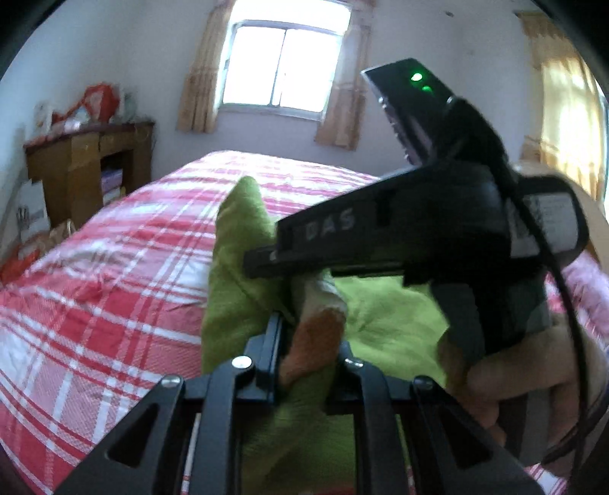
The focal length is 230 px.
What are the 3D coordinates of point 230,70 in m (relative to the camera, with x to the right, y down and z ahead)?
(-0.609, -1.710, 1.532)

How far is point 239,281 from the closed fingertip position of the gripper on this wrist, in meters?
0.04

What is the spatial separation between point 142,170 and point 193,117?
25.37 inches

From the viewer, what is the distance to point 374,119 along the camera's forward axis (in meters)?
1.80

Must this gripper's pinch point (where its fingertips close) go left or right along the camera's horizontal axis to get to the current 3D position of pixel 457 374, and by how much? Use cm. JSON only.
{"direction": "right", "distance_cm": 6.9}

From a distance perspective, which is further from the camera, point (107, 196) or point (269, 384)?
point (107, 196)

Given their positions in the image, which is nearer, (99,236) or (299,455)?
(299,455)

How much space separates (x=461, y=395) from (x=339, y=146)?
209.0 cm

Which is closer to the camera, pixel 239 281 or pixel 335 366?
pixel 335 366

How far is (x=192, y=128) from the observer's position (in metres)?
1.62

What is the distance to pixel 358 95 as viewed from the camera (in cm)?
160.3

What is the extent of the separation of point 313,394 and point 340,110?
2100 mm

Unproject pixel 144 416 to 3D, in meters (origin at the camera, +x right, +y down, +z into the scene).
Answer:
(-0.046, 0.047, 0.046)

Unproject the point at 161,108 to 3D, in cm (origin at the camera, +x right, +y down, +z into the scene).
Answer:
(-124.6, -137.9, 153.8)

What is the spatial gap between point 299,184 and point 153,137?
75.08 inches

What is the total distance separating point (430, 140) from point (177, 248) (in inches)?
10.82

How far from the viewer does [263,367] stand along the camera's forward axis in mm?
76

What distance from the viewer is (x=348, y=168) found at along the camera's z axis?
203.7 centimetres

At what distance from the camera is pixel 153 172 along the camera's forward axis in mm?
1830

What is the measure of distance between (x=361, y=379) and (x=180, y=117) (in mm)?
2187

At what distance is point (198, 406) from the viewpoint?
0.06 metres

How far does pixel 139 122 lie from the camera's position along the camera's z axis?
1341 mm

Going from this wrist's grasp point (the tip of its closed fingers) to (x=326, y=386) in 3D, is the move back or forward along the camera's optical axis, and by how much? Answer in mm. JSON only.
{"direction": "back", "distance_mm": 56}

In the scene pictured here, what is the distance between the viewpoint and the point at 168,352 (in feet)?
0.47

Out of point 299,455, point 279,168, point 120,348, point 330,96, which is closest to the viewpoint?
point 299,455

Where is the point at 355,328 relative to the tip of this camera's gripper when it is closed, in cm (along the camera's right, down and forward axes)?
(4.9, 2.4, 5.6)

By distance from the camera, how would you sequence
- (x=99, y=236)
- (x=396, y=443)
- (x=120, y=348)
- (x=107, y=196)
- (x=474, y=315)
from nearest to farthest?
1. (x=396, y=443)
2. (x=474, y=315)
3. (x=120, y=348)
4. (x=99, y=236)
5. (x=107, y=196)
